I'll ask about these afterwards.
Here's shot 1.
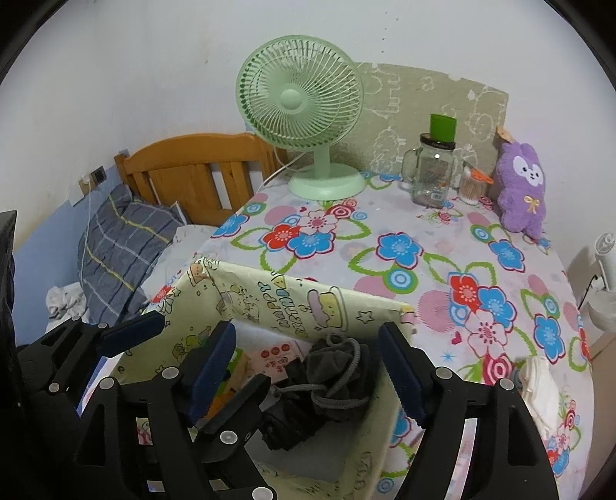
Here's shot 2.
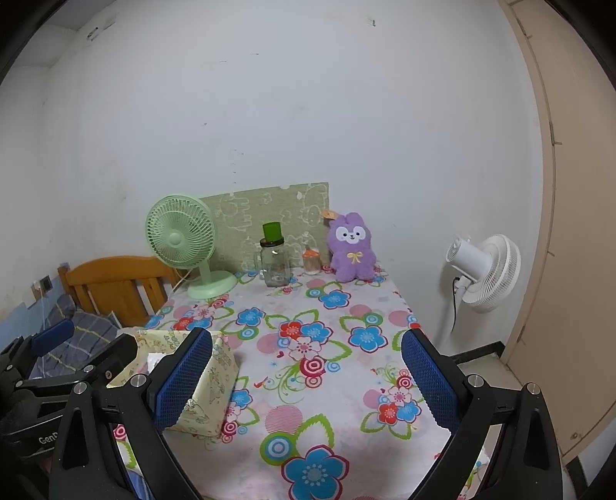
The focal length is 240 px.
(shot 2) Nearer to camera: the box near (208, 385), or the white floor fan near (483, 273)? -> box
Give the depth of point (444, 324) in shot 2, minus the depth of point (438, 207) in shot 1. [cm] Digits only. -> 52.8
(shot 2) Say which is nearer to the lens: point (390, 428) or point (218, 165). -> point (390, 428)
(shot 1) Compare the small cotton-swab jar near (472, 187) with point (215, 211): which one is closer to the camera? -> small cotton-swab jar near (472, 187)
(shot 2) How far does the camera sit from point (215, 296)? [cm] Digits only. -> 68.1
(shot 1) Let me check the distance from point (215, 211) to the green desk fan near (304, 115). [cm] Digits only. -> 62.4
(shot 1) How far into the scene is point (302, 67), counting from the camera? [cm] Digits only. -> 26.1
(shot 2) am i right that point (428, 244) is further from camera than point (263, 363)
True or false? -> true
